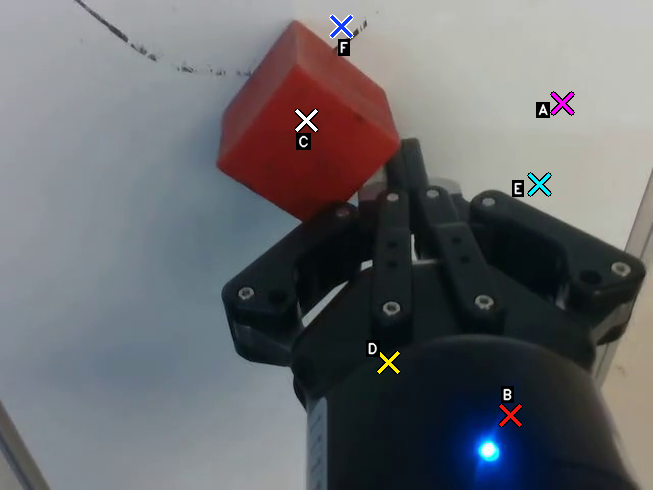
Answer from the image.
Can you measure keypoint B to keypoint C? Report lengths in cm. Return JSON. {"result_cm": 11.3}
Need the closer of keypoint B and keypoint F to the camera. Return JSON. {"result": "keypoint B"}
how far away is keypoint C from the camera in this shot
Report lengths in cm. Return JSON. {"result_cm": 18.9}
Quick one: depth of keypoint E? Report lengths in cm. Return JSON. {"result_cm": 29.6}
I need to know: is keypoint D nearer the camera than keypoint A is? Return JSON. {"result": true}
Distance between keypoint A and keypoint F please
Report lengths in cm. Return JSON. {"result_cm": 10.3}
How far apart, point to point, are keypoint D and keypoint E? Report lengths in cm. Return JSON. {"result_cm": 20.2}
